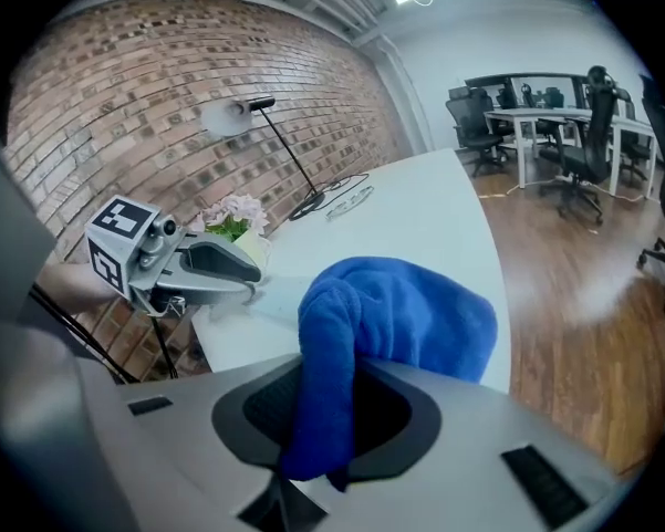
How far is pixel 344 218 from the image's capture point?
0.35 metres

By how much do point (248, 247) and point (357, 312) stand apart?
418 millimetres

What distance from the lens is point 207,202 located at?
42.8cm

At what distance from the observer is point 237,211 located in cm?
37.6

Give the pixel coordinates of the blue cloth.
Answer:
(406,317)

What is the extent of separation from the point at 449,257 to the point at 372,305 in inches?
4.24

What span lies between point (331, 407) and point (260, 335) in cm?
15.6

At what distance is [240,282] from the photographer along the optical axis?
6.38 inches

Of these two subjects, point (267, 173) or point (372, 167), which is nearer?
point (267, 173)

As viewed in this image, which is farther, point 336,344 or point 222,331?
point 222,331

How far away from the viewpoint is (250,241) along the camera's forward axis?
427 millimetres

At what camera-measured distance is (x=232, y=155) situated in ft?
1.56

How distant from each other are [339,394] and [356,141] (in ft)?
4.94

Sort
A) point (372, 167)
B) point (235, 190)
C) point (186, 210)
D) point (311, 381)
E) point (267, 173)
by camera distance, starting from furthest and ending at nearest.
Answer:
point (372, 167) → point (267, 173) → point (235, 190) → point (186, 210) → point (311, 381)

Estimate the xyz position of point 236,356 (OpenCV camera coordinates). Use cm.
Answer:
(-12.5, 11.8, 18.2)

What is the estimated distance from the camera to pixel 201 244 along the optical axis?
176 millimetres

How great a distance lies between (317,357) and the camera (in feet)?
0.26

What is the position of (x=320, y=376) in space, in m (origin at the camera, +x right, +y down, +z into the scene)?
(-0.006, 0.056, 0.075)
